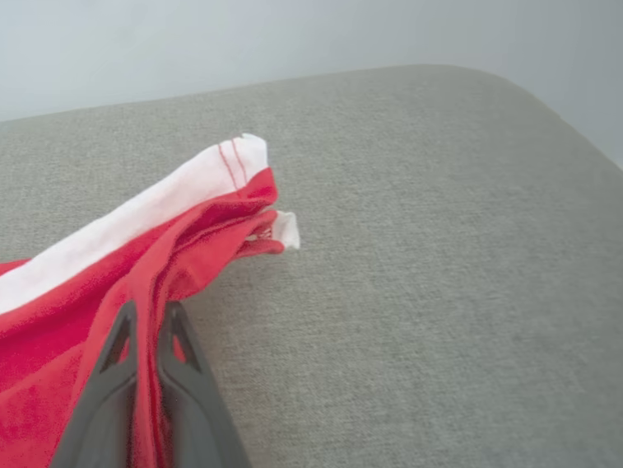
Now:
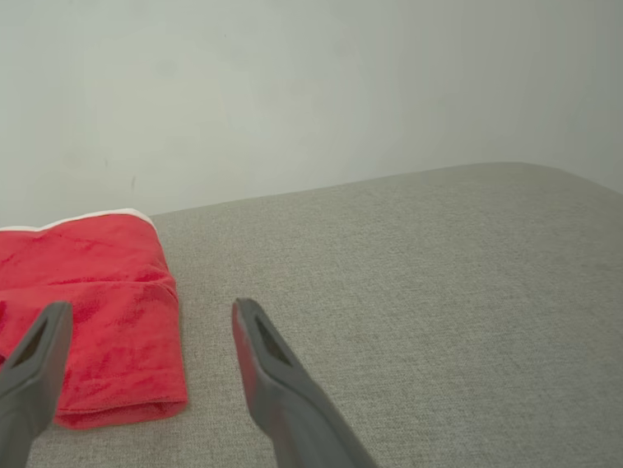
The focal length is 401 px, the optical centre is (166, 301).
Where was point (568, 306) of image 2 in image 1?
[503, 454]
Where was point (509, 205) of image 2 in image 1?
[454, 178]
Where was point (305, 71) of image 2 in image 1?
out of view
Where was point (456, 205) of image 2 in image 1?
[378, 173]
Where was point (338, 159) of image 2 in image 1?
[246, 42]
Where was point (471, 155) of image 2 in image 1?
[423, 37]
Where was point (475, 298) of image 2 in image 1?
[361, 425]
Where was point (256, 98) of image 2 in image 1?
out of view
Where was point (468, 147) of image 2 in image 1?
[421, 25]
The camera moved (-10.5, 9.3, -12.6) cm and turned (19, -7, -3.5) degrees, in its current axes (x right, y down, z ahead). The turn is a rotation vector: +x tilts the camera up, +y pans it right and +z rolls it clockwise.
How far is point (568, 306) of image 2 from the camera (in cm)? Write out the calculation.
Same point in image 1: (503, 454)
Lens distortion: too large to triangulate
Estimated depth ~ 21.8 cm
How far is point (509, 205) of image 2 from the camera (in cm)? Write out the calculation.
Same point in image 1: (454, 178)
Lens distortion: too large to triangulate
Estimated depth ~ 32.5 cm
